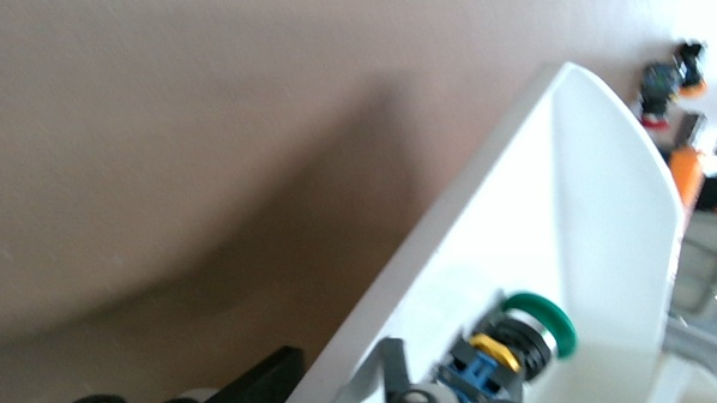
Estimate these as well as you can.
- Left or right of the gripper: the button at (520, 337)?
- With the gripper as reference, the button at (520, 337) sits to the right.
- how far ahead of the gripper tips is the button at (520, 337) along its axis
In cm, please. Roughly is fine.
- The forward distance from the fingertips along the gripper's pointing direction to the button at (520, 337) is 5 cm.
